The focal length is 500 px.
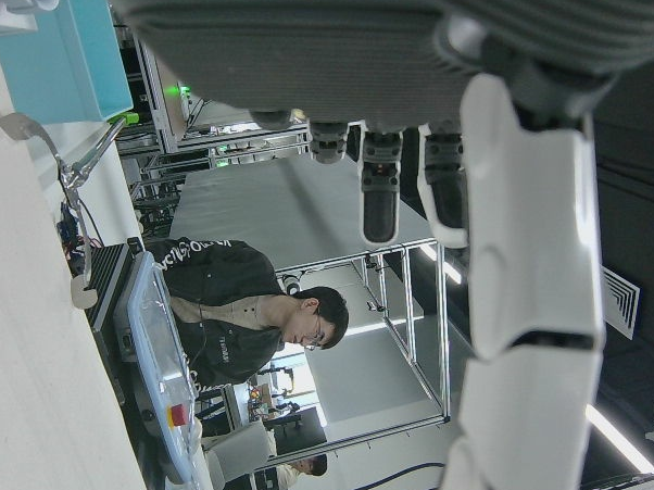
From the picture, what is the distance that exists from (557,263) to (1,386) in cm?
36.4

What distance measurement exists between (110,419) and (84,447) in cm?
7.4

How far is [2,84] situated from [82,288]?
188mm

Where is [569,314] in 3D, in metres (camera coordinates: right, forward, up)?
(0.037, 0.076, -0.011)

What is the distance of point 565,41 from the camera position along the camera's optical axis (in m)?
0.063

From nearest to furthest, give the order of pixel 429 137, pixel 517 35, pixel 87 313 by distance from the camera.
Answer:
pixel 517 35 < pixel 429 137 < pixel 87 313

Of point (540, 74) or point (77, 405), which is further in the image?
point (77, 405)

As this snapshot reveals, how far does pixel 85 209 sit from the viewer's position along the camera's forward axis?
0.804 metres

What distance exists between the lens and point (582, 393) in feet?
0.261

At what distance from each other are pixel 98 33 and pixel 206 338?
1.175 metres

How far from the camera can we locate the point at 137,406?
0.660m

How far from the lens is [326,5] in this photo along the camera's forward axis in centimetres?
7.3

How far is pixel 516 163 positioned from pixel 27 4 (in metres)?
0.501

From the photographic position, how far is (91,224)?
817mm

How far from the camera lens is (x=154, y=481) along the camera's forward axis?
0.683m

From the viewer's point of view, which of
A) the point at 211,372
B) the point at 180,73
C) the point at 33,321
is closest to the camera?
the point at 180,73

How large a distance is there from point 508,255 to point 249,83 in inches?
2.04

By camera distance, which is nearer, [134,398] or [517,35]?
[517,35]

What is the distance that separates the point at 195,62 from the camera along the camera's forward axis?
3.23 inches

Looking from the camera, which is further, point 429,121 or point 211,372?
point 211,372

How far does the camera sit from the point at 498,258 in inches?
3.18

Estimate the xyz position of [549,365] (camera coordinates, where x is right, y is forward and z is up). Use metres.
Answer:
(0.035, 0.079, -0.019)

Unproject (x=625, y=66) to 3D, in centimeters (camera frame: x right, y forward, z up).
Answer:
(4.1, 6.9, 2.5)
